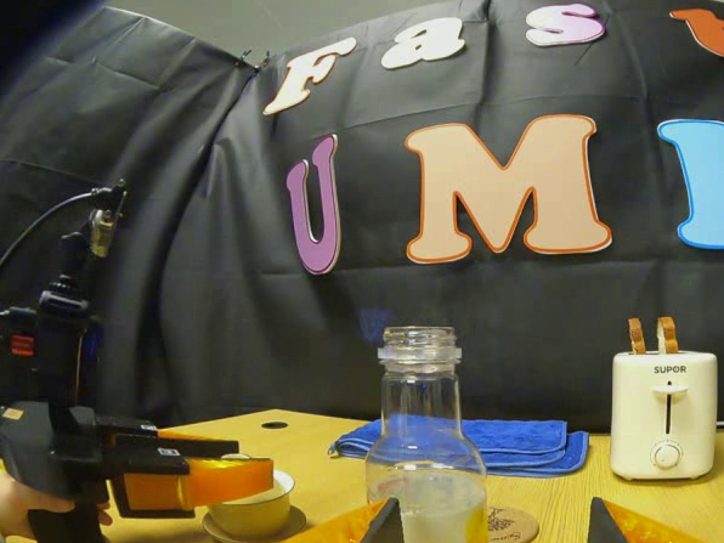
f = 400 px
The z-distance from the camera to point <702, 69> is 17.7 in.
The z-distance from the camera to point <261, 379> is 39.9 in.
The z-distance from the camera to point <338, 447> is 21.6 in.
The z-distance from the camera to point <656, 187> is 19.5 in.
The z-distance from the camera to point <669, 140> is 19.1 in.
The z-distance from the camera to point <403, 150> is 32.2 in.
